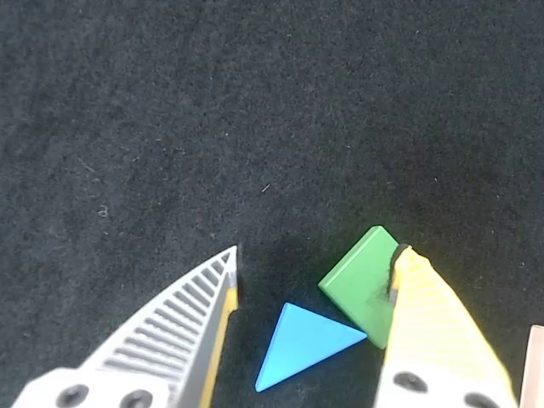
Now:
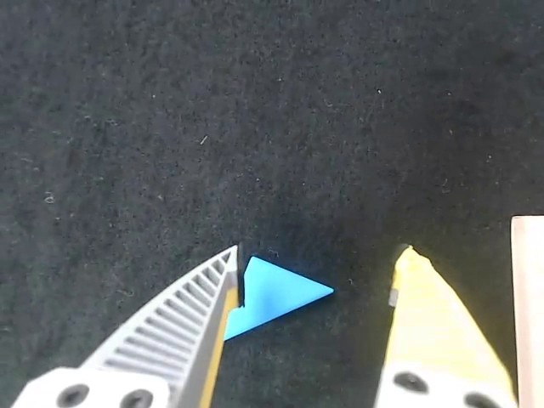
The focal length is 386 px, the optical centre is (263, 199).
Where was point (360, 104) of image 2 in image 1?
[419, 187]
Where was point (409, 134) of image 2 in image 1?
[458, 226]
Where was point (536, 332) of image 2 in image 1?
out of view
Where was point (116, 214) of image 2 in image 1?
[164, 241]
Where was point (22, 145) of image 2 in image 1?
[87, 153]
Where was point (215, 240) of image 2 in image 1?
[254, 289]
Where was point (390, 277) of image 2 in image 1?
hidden
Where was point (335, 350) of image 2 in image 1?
out of view
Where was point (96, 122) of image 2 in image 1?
[165, 147]
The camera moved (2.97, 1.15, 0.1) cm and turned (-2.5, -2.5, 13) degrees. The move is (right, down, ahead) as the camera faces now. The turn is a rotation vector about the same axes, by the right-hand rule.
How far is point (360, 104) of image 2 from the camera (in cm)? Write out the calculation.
Same point in image 1: (419, 187)
Lens distortion: small
Without the rotation = (419, 187) rotated by (2.5, 2.5, -13) degrees = (431, 132)
Disparity in x = 431 - 360 = 71 px
Pixels from centre = 431 - 263 = 168 px
Depth = (focal length · move right - pixels from centre · move ahead) / disparity = (386 · 2.97 - 168 · 0.1) / 71 = (1146.42 - 16.8) / 71 = 1129.62 / 71 = 15.9 cm
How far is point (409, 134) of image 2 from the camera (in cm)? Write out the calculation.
Same point in image 1: (458, 226)
Lens distortion: small
Without the rotation = (458, 226) rotated by (2.5, 2.5, -13) degrees = (479, 162)
Disparity in x = 479 - 409 = 70 px
Pixels from centre = 479 - 263 = 216 px
Depth = (focal length · move right - pixels from centre · move ahead) / disparity = (386 · 2.97 - 216 · 0.1) / 70 = (1146.42 - 21.6) / 70 = 1124.82 / 70 = 16.1 cm
